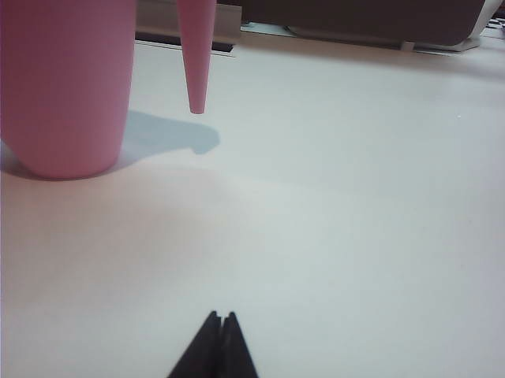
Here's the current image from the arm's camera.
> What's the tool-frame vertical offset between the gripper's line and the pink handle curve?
up by 2.2 cm
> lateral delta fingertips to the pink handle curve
left by 4.1 cm
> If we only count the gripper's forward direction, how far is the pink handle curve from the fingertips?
23.1 cm
